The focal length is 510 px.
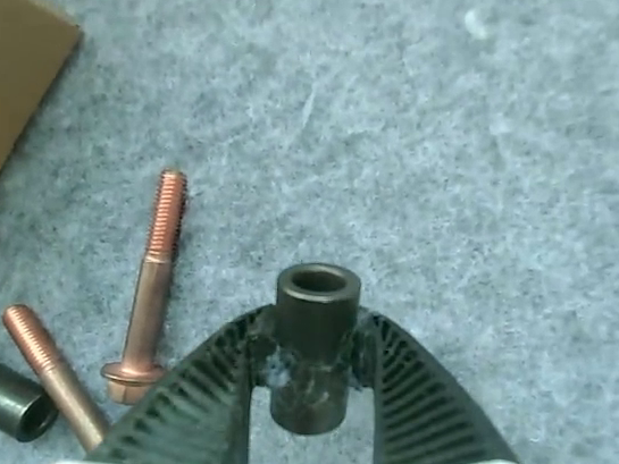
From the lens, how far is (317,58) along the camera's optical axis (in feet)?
0.533

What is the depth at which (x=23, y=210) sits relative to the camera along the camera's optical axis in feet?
0.660

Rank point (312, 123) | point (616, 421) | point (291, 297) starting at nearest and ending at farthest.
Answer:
point (291, 297), point (616, 421), point (312, 123)

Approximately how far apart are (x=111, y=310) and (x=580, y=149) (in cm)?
16.1

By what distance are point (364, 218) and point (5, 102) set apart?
0.131 meters

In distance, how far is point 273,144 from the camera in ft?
0.549

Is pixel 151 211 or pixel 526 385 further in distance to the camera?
pixel 151 211

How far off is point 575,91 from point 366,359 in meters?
0.094

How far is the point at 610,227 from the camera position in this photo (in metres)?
0.135

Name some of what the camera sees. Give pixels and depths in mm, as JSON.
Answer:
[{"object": "dark sleeve", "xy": [318, 293], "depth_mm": 107}]

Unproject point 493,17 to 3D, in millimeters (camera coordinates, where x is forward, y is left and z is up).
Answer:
(145, -53, 62)

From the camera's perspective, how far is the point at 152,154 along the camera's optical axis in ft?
0.599

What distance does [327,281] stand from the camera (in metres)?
0.120

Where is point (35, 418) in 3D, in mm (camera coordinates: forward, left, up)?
(186, 95, -65)

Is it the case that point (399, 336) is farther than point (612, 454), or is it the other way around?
point (612, 454)

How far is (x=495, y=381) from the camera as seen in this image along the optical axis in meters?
0.144

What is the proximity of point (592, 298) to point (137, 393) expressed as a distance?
5.46 inches

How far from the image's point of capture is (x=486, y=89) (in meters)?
0.146
